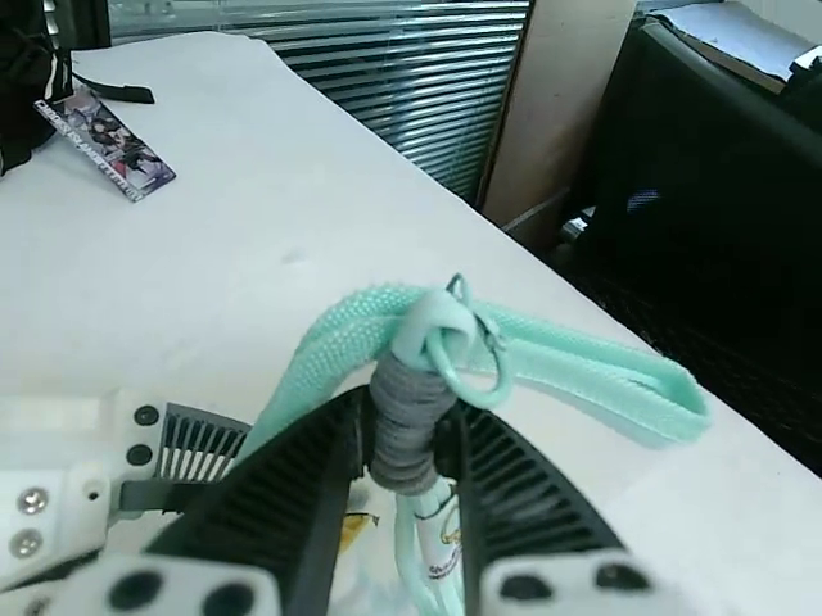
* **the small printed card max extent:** 0.098m.
